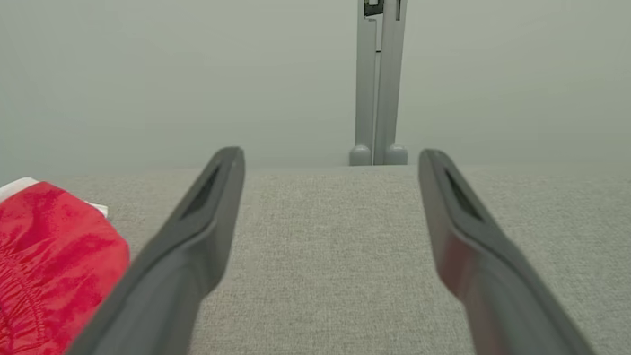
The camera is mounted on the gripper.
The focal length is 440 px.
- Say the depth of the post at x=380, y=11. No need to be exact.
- 695 mm
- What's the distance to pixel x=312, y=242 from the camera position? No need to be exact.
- 351 mm
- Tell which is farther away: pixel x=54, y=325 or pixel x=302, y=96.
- pixel x=302, y=96
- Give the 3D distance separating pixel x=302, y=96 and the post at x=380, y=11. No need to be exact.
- 193 mm
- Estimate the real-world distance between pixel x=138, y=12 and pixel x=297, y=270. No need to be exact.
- 551 mm
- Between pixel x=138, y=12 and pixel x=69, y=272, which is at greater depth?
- pixel x=138, y=12
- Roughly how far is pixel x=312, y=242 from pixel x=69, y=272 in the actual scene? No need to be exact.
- 169 mm
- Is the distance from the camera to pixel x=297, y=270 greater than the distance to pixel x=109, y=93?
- no
